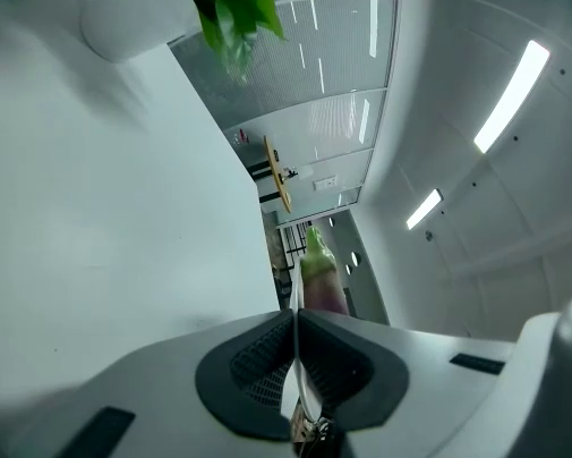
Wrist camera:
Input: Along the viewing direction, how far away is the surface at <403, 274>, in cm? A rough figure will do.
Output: 341
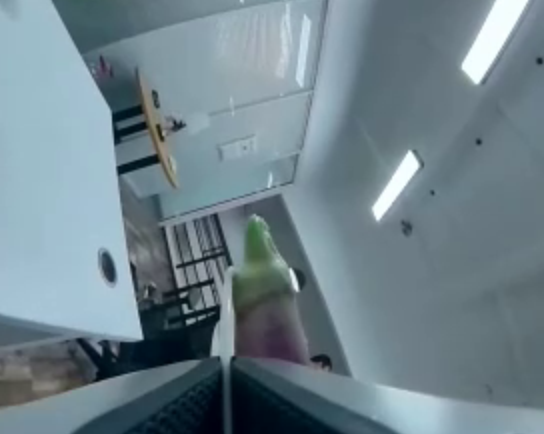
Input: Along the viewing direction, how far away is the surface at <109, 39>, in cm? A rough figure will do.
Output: 180
